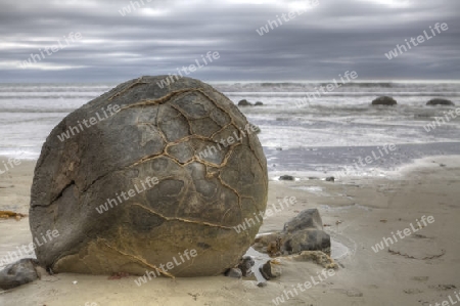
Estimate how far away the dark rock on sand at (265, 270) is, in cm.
495.7
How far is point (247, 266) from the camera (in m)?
5.092
